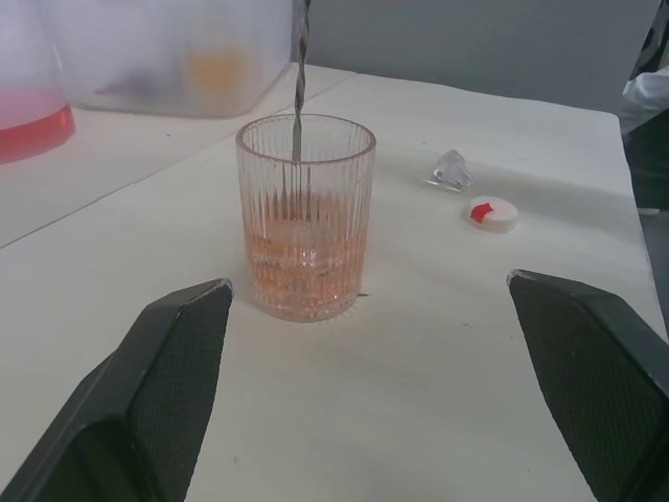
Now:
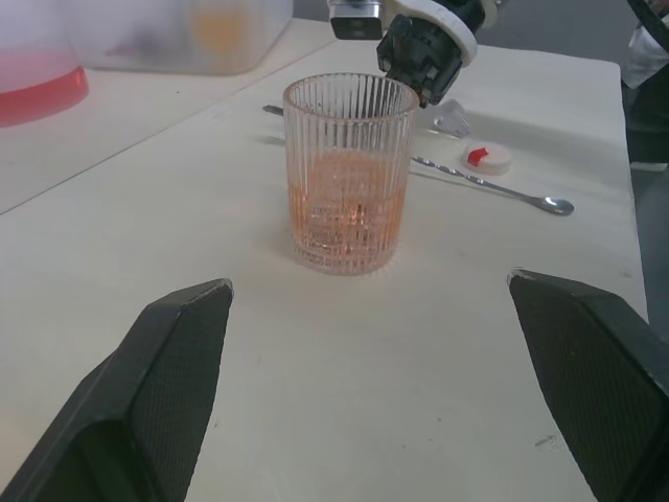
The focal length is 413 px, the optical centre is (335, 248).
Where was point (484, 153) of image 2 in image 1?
[488, 209]
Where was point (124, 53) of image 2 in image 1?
[116, 93]
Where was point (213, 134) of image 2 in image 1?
[202, 180]
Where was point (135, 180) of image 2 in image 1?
[112, 229]
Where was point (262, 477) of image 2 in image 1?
out of view
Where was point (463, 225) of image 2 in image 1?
[467, 289]
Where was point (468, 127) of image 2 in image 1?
[469, 178]
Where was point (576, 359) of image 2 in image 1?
on the gripper
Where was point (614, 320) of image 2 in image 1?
on the gripper
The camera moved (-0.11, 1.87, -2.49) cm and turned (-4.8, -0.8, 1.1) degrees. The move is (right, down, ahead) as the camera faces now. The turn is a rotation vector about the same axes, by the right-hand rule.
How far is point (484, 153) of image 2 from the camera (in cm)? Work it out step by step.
Match in image 1: (488, 209)
Lens distortion: small
Corrected for the turn = (488, 209) rotated by (4.8, 0.8, -1.1) degrees = (495, 170)
Shift in y = 170 − 153 = 17 px
Pixels from centre = 170 − 248 = -78 px
Depth = (focal length × move down − pixels from centre × move ahead) / shift = (413 × 1.87 − (-78) × (-2.49)) / 17 = (772.31 − 194.22) / 17 = 578.09 / 17 = 34.0 cm
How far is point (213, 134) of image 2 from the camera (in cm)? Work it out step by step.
Match in image 1: (202, 180)
Lens distortion: small
Corrected for the turn = (202, 180) rotated by (4.8, 0.8, -1.1) degrees = (204, 147)
Shift in y = 147 − 134 = 13 px
Pixels from centre = 147 − 248 = -101 px
Depth = (focal length × move down − pixels from centre × move ahead) / shift = (413 × 1.87 − (-101) × (-2.49)) / 13 = (772.31 − 251.49) / 13 = 520.82 / 13 = 40.1 cm
